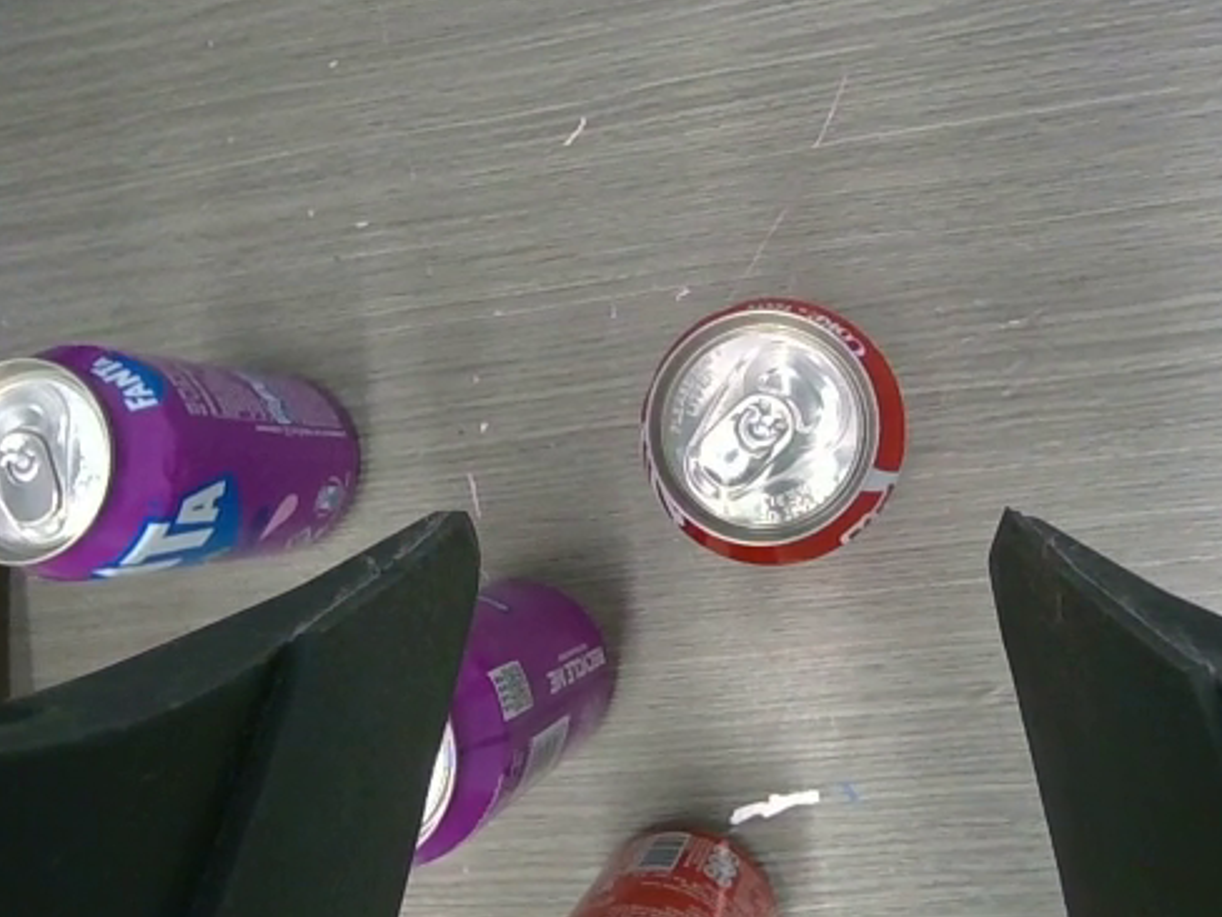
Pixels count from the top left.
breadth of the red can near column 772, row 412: 6.1 cm
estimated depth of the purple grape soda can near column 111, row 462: 25.0 cm
